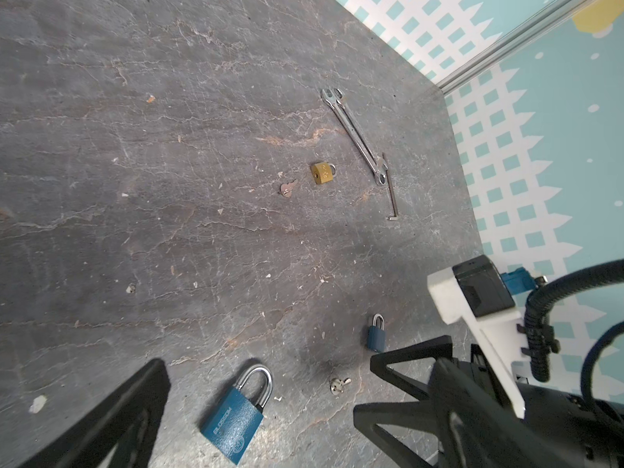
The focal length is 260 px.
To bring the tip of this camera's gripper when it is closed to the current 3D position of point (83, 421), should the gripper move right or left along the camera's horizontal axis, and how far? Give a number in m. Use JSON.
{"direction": "left", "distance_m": 0.050}

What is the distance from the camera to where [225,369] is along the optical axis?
21.7 centimetres

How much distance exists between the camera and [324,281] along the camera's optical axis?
30.9 cm

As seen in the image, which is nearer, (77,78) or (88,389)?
(88,389)

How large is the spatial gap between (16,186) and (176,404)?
0.175m

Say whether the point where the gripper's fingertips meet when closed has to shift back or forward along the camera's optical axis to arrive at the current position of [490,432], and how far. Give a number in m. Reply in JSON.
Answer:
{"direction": "back", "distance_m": 0.025}

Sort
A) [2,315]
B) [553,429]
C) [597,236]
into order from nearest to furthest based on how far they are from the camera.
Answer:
[2,315] → [553,429] → [597,236]

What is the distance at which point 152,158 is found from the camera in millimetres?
215

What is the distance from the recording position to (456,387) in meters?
0.083

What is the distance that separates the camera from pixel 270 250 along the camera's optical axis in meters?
0.270

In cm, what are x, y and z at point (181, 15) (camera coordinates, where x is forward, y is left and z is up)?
(26.4, 14.0, 21.8)

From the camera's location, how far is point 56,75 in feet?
0.604

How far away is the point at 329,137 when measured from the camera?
0.378 metres

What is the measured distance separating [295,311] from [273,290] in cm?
3.3

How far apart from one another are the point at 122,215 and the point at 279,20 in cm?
34.0

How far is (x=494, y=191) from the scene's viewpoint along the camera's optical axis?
69.1cm

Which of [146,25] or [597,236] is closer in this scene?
[146,25]

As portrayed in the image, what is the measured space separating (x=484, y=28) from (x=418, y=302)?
65.3cm

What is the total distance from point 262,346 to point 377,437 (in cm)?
11.2

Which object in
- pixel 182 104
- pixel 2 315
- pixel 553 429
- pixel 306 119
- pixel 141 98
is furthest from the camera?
pixel 306 119

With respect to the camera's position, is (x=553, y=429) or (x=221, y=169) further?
(x=221, y=169)

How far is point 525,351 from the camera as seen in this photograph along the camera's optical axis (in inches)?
7.26

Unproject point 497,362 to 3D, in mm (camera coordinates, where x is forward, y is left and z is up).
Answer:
(181, -120, -78)

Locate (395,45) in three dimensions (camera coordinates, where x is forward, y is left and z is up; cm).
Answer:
(65.0, -20.6, 43.9)

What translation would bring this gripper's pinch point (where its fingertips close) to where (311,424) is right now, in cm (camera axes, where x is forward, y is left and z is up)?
(16.1, -0.5, -12.2)

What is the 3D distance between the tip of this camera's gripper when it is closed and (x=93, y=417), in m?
0.058
